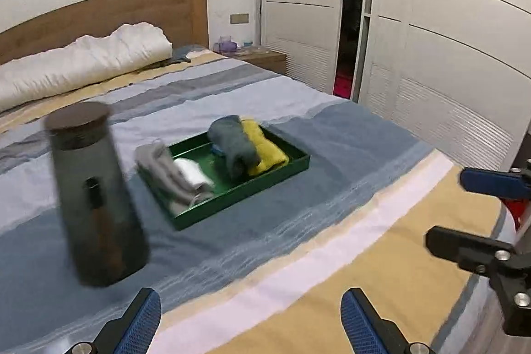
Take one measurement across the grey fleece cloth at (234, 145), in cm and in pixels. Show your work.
True size ≈ 5.6 cm
Edges: (223, 152), (248, 138)
Size in pixels = √((248 − 223)² + (152 − 138)²) = 29 px
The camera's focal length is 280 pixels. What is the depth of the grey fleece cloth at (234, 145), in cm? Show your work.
Depth = focal length × true size / size in pixels = 280 × 5.6 / 29 = 54.1 cm
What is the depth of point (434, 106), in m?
1.197
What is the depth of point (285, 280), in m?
0.383
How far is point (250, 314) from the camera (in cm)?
34.5
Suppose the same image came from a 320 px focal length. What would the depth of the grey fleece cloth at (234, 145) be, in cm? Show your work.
Depth = focal length × true size / size in pixels = 320 × 5.6 / 29 = 61.8 cm
